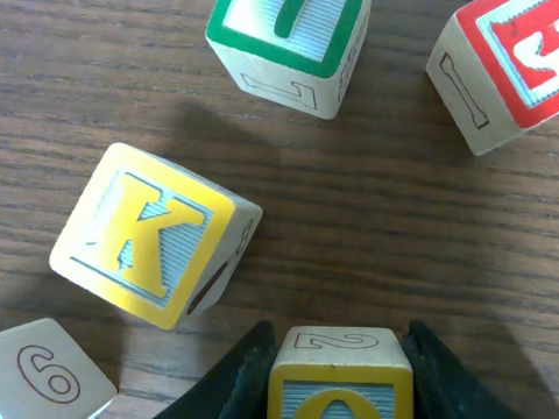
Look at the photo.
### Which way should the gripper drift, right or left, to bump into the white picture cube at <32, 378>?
left

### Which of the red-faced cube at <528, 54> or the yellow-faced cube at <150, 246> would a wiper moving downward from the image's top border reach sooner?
the red-faced cube

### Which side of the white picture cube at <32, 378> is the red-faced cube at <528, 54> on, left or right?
right

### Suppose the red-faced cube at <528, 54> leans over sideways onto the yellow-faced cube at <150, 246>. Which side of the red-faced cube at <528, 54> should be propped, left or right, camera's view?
left

